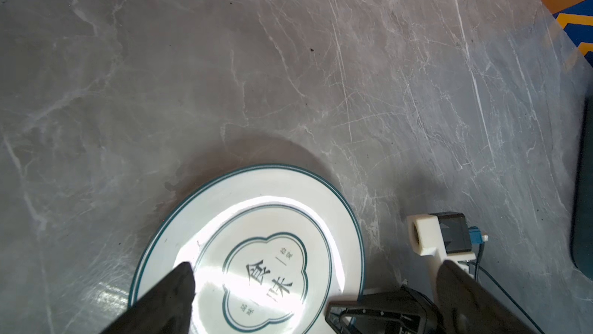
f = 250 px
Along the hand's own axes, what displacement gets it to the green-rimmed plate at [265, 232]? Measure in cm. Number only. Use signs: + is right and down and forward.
(-4.2, 8.0, 9.5)
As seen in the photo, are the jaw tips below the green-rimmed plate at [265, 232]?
yes
